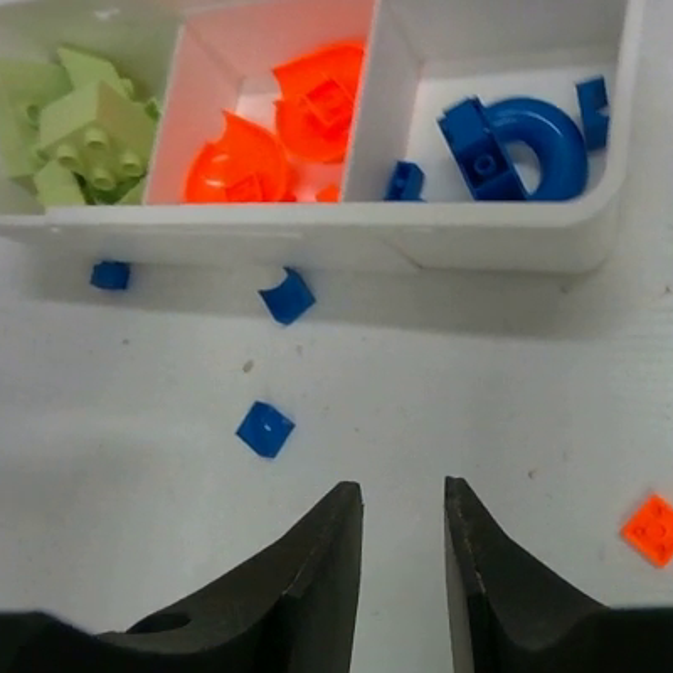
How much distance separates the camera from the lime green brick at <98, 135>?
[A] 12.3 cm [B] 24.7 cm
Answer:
B
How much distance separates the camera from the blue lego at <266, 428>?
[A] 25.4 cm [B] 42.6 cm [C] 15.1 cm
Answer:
A
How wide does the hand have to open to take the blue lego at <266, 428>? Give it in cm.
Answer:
1.8 cm
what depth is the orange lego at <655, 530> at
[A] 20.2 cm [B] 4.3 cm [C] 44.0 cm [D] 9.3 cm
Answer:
A
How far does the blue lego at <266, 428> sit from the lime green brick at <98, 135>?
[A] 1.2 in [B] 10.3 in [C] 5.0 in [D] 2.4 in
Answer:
C
